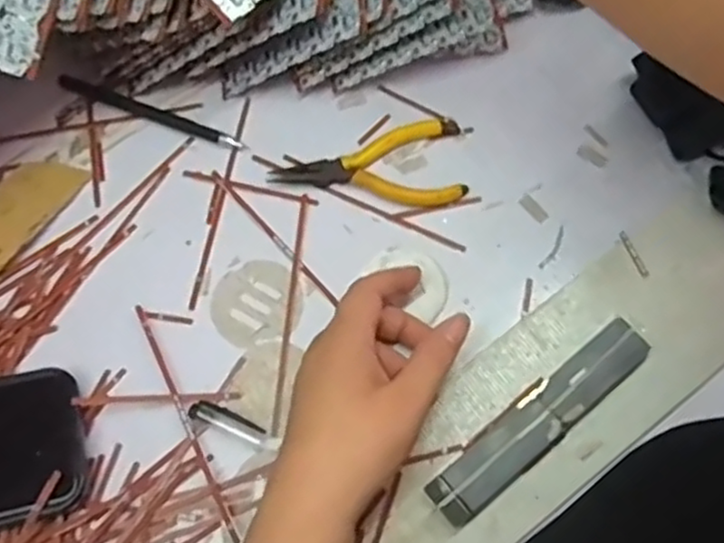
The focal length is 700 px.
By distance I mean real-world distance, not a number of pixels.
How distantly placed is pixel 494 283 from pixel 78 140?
28.6cm

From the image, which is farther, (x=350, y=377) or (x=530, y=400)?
(x=530, y=400)

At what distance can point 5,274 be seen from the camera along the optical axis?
432 millimetres

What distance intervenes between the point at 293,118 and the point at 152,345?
17.1 centimetres

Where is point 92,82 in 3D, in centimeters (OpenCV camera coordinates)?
(-17.9, -12.6, 47.9)

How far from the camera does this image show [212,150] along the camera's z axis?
0.459 metres

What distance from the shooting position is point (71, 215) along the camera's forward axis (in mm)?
447

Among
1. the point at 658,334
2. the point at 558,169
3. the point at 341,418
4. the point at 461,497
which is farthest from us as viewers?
the point at 558,169

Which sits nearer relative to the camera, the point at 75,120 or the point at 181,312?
the point at 181,312

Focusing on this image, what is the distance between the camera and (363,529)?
14.22 inches

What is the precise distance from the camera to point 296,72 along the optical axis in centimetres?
46.2

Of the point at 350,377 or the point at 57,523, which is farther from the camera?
the point at 57,523

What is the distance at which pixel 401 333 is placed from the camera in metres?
0.395

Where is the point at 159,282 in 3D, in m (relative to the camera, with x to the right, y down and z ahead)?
(-0.123, 0.007, 0.431)

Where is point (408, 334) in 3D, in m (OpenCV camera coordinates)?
(0.026, 0.036, 0.395)

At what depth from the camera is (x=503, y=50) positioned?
47.2cm

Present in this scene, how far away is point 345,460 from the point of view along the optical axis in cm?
30.7

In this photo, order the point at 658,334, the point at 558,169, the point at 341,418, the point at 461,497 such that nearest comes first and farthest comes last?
the point at 341,418 → the point at 461,497 → the point at 658,334 → the point at 558,169

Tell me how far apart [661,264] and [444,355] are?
15.4 cm

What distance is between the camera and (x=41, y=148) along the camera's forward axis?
1.549 feet

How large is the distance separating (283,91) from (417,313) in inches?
7.01

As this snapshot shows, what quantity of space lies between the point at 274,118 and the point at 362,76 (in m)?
0.064

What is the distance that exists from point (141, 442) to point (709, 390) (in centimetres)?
32.5
